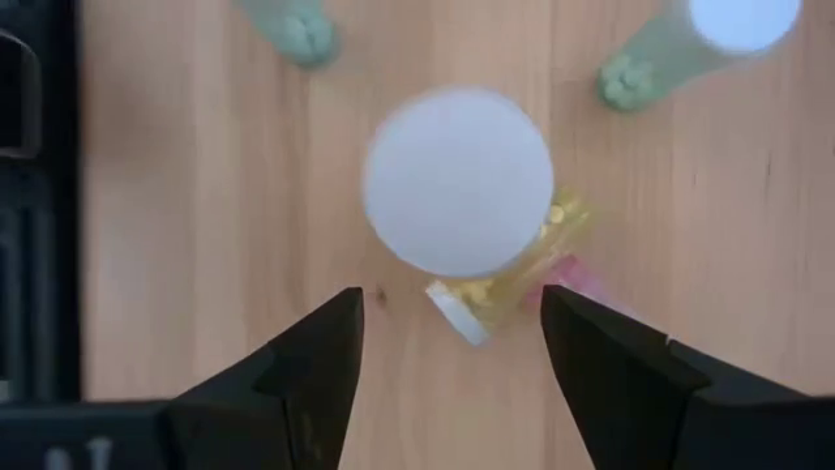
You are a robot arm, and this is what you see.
(1) my fingertips and the white cap at [459, 174]: how far apart? No need to be exact.
Solution: 3 cm
